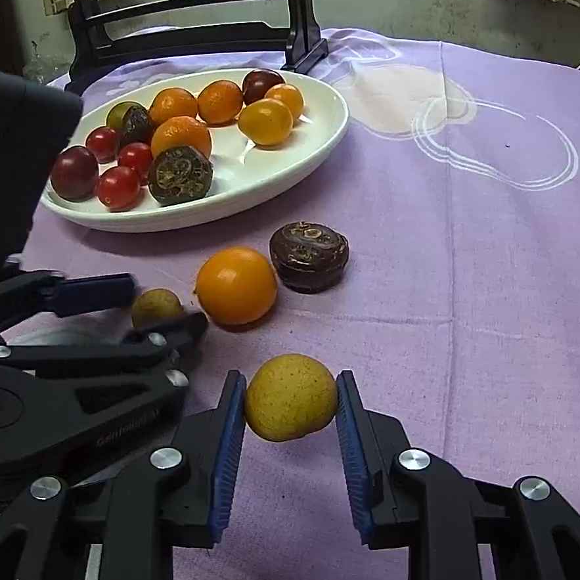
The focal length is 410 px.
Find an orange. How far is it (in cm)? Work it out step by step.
Location: (236, 288)
Edges: (199, 303), (273, 270)
Apparent size = √((273 − 199)² + (303 − 270)²) = 81 px
Real size ≈ 3.8 cm
Depth = focal length × real size ÷ apparent size = 410 × 3.8 ÷ 81 = 19.2 cm
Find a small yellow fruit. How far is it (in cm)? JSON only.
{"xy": [290, 397], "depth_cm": 10.7}
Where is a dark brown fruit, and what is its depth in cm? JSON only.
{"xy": [309, 255], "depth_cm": 20.4}
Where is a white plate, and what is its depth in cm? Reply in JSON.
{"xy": [240, 190], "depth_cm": 21.5}
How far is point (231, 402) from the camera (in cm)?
10.3
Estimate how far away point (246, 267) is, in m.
0.186
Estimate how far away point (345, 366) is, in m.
0.180
